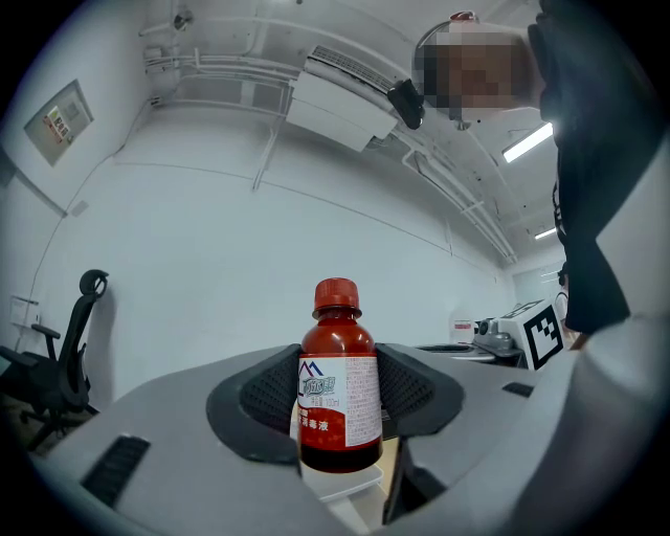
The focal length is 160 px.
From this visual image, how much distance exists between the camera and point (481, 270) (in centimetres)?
246.1

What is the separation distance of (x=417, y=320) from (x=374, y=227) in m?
0.99

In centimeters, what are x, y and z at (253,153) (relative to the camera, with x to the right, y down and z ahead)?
(-73.4, -102.4, 113.2)

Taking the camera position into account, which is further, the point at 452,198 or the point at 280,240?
the point at 452,198

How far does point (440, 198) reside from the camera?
2410 mm

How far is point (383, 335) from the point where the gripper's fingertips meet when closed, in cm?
124.4

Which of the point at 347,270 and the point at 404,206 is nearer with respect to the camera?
the point at 347,270

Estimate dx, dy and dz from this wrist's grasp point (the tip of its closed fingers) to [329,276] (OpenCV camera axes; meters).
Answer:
(-0.059, 0.013, 1.031)

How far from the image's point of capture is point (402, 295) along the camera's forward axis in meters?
1.39

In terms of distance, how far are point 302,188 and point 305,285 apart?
2.715 ft

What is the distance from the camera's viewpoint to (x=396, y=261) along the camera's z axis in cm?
146.8

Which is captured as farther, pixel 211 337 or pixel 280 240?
pixel 280 240

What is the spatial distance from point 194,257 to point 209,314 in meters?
0.38

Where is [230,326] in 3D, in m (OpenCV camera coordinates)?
(-0.621, 0.345, 0.799)

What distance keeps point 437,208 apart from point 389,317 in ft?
6.74

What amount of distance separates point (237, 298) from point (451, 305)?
224.1 cm

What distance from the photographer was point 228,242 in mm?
912

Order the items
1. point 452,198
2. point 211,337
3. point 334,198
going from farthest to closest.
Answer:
point 452,198
point 334,198
point 211,337

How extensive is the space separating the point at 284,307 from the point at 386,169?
2.13 m

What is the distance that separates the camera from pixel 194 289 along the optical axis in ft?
2.48

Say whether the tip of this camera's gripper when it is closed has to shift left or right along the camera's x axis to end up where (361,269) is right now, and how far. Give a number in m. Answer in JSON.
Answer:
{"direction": "right", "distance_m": 0.200}

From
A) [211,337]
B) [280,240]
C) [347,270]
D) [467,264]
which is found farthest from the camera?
[467,264]

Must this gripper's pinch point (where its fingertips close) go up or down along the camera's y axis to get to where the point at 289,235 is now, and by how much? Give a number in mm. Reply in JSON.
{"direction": "up", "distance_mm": 291}

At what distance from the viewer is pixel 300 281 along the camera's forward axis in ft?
3.44

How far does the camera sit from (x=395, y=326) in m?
1.26

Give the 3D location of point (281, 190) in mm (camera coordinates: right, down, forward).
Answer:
(-448, -634, 1169)

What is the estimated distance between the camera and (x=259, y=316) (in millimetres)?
883
